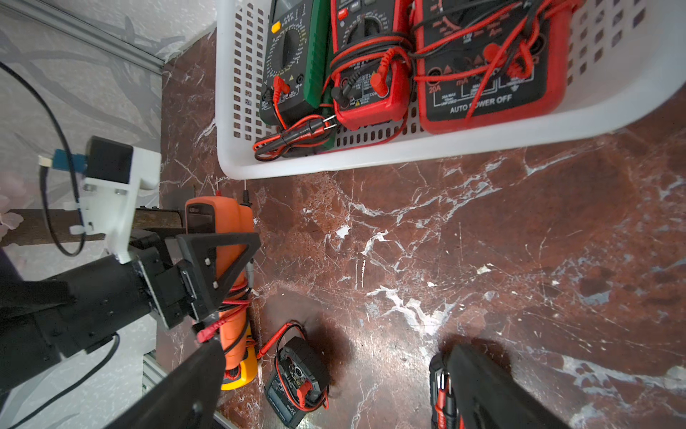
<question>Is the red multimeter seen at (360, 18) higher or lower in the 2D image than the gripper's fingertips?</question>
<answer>Higher.</answer>
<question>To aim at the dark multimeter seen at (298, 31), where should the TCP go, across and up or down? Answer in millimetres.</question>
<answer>left 41 / up 137</answer>
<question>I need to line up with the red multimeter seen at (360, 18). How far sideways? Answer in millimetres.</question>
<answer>right 23</answer>
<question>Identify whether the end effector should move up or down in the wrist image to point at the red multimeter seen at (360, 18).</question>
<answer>up</answer>
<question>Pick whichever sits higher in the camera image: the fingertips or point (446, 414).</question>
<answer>The fingertips.</answer>
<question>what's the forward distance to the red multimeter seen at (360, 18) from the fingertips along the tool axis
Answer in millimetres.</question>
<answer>231</answer>
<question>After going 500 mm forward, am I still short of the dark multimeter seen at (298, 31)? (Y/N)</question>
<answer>N.</answer>
